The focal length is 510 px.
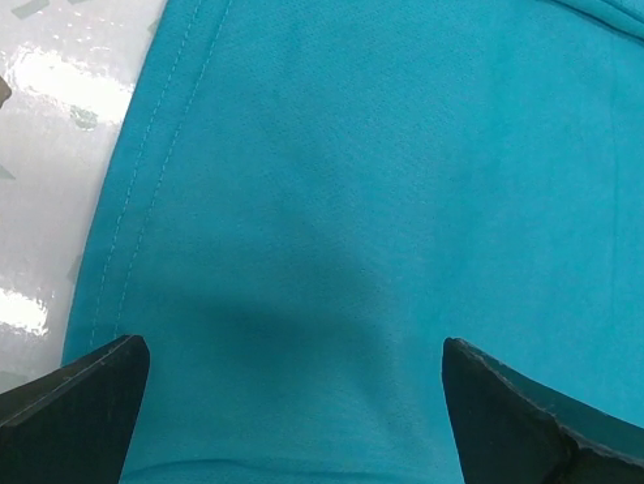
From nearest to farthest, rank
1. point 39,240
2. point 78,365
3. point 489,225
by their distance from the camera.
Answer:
point 78,365 < point 39,240 < point 489,225

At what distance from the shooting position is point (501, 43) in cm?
19.6

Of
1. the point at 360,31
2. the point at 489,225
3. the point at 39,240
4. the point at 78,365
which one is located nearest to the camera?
the point at 78,365

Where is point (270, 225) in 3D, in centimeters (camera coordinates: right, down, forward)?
(-1.8, -0.6, 17.5)

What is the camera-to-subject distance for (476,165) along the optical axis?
0.647 feet

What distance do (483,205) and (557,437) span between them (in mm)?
131

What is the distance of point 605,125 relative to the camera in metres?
0.214

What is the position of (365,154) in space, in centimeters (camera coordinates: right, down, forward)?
(1.6, -3.1, 18.3)

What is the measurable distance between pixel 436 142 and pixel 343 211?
4.5 cm

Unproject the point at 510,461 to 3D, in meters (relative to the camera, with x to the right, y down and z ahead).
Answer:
(0.037, 0.043, 0.096)

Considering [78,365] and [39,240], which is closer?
[78,365]

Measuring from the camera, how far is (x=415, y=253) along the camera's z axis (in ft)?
0.629

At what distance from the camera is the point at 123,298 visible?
0.162 metres

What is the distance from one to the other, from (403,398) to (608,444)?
126mm

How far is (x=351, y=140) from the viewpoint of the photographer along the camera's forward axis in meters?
0.181

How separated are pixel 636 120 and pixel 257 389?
0.635 ft

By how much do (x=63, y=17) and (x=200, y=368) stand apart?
0.383 ft

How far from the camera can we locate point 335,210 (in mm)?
181

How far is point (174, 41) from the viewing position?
16.1 cm

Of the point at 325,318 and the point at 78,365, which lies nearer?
the point at 78,365

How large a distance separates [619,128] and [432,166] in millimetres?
91

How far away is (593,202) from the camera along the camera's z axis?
215 millimetres
